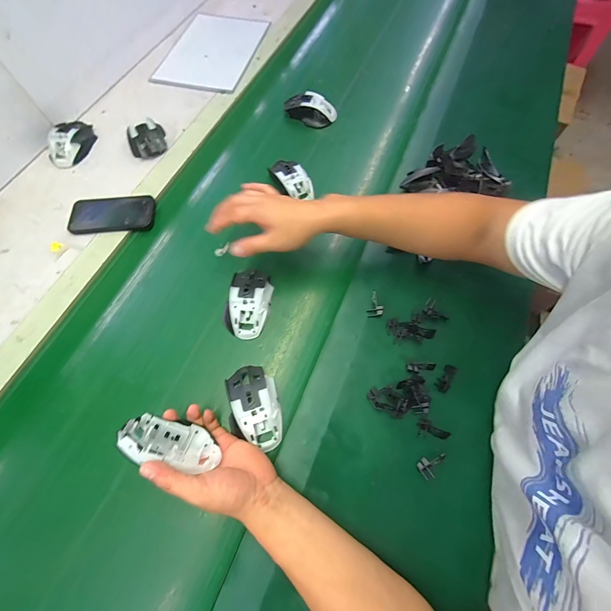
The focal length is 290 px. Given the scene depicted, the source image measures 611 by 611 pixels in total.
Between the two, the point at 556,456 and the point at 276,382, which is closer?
the point at 556,456

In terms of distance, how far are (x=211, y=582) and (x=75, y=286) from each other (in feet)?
1.575

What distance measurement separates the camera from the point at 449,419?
42.6cm

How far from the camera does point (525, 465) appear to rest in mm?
312

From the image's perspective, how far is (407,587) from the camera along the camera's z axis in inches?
12.84

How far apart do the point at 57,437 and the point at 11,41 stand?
0.661m

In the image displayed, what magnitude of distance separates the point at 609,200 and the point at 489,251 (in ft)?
0.467

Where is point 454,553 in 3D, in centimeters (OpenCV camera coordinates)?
(19.0, 31.5, 37.4)

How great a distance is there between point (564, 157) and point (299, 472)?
5.898 ft

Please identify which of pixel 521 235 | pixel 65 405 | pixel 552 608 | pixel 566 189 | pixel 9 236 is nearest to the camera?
pixel 552 608

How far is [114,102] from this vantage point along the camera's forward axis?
2.135 ft

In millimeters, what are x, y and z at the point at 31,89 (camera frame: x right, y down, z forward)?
(-505, -399, 542)

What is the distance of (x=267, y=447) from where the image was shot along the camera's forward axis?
0.405 m

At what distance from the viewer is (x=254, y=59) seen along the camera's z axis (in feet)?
2.333

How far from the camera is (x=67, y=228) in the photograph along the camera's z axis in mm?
527

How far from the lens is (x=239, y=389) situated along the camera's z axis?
16.33 inches

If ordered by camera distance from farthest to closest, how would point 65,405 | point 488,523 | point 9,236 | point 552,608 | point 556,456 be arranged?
point 9,236
point 65,405
point 488,523
point 556,456
point 552,608

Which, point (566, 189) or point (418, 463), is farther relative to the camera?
point (566, 189)

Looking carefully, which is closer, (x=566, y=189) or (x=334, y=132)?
(x=334, y=132)

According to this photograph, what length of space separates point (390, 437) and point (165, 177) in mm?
624

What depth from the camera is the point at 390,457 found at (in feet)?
1.343

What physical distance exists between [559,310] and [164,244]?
0.581m

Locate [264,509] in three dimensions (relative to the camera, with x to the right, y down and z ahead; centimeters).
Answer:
(-4.7, 23.0, 33.1)
